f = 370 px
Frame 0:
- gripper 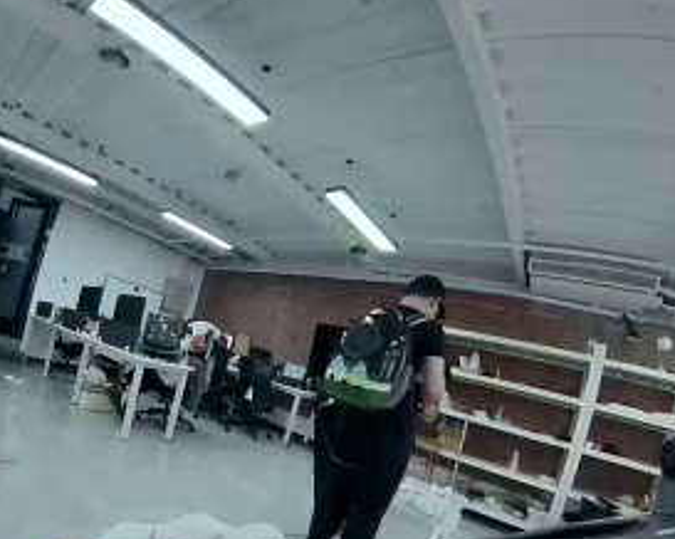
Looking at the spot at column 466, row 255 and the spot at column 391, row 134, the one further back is the spot at column 466, row 255.
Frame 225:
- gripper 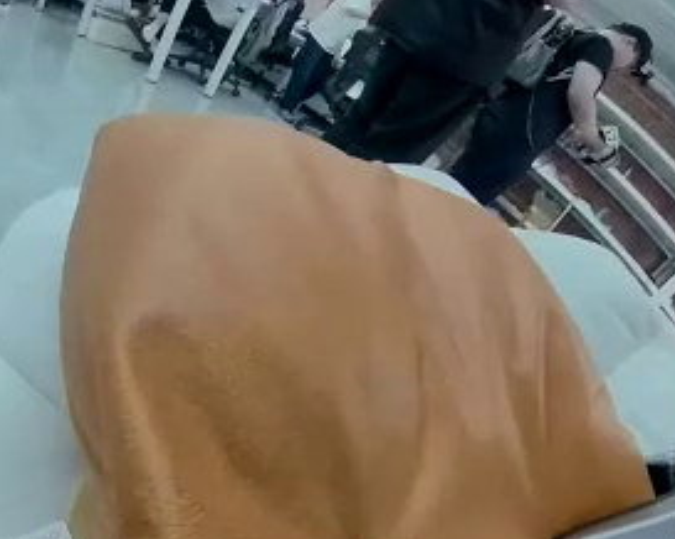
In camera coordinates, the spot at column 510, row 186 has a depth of 1.61 m.
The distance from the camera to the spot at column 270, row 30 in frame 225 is 2.98 m.
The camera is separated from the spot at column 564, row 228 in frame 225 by 3.47 m.
